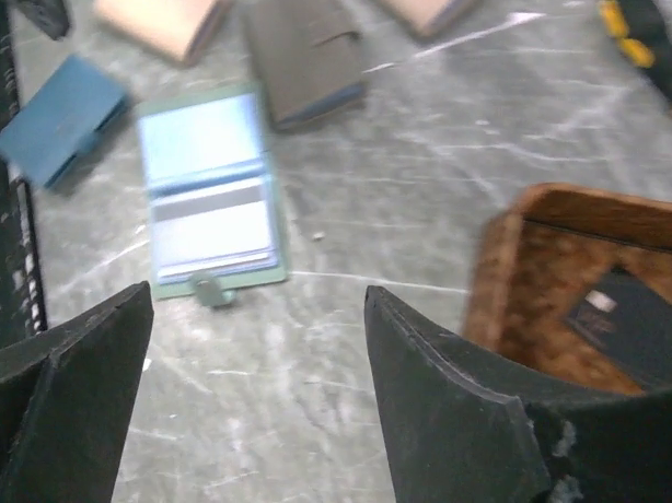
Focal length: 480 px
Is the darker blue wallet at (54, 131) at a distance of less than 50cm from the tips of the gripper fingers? Yes.
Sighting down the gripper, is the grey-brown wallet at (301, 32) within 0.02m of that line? No.
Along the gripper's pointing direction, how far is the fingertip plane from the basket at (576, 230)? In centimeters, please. About 12.7cm.
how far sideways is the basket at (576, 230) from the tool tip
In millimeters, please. Right 208mm.
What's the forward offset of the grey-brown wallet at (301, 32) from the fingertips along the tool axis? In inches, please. About 10.8in.
